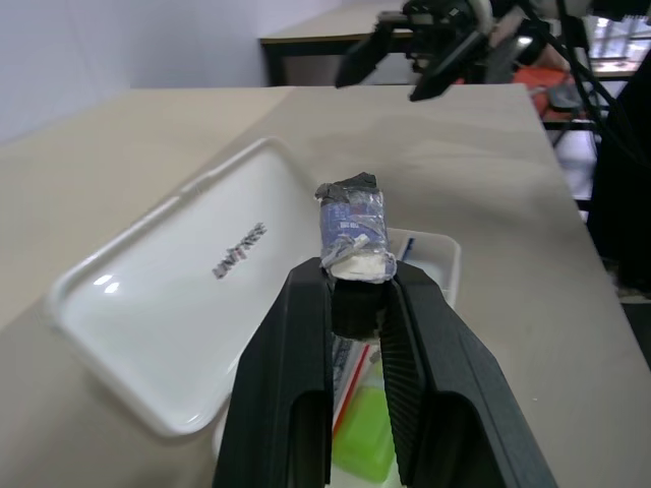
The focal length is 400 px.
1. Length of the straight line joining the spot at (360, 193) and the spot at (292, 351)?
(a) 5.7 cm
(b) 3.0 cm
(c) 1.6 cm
a
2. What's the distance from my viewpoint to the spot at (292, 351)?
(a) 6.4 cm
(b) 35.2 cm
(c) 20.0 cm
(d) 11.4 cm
a
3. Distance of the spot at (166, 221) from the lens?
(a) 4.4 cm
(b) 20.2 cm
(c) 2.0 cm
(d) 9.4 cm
b
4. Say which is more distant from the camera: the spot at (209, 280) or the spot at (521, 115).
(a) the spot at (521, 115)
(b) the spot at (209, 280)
a
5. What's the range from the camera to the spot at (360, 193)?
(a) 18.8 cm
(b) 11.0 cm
b
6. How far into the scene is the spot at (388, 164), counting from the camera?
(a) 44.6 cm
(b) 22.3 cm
a
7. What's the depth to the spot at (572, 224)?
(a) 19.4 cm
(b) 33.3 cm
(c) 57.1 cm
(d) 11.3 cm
b
